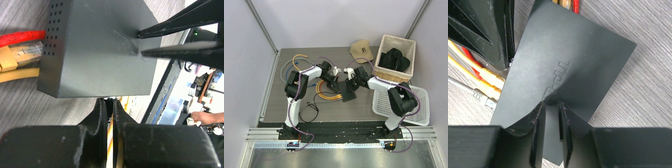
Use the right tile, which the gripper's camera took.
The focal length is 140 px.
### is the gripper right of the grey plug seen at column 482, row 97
Yes.

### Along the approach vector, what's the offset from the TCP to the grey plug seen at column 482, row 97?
2.3 centimeters.

